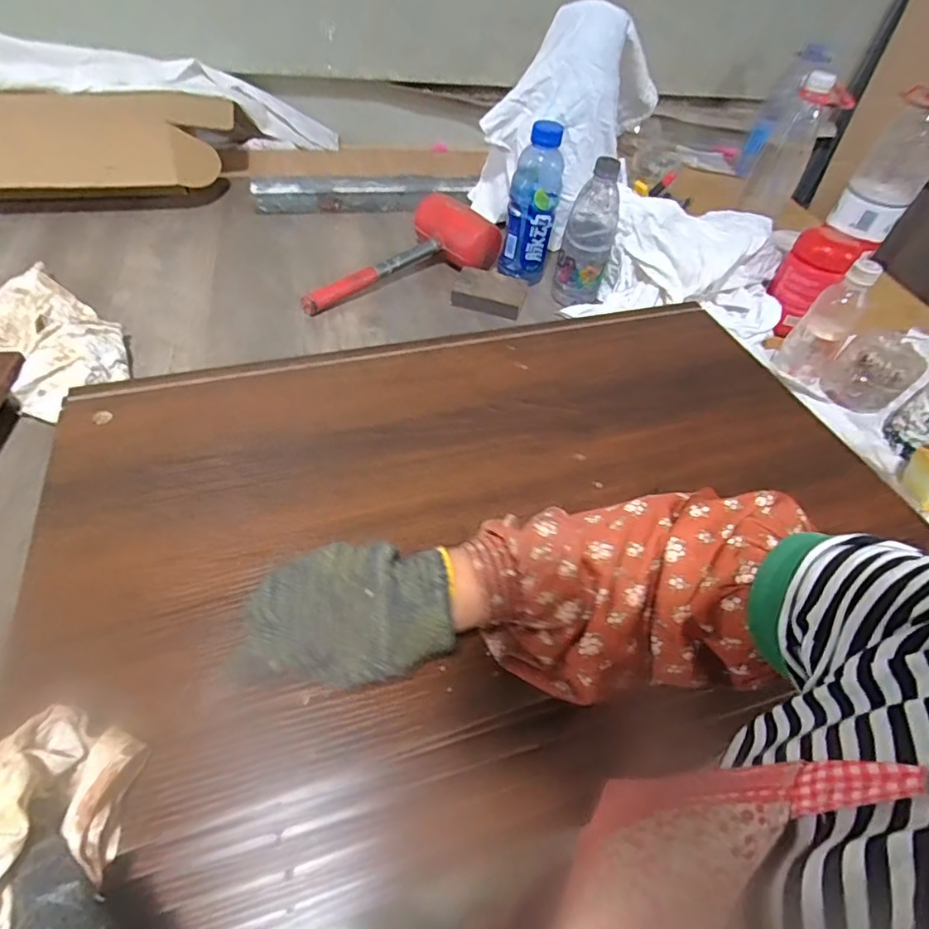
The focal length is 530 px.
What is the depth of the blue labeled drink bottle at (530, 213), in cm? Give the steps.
Opposite edges: (549, 120), (517, 279)
Physical span ≈ 22.7 cm
Span in pixels = √((549 − 517)² + (279 − 120)²) = 162 px
Distance from the camera = focal length × physical span / span in pixels = 530 × 22.7 / 162 = 74.3 cm
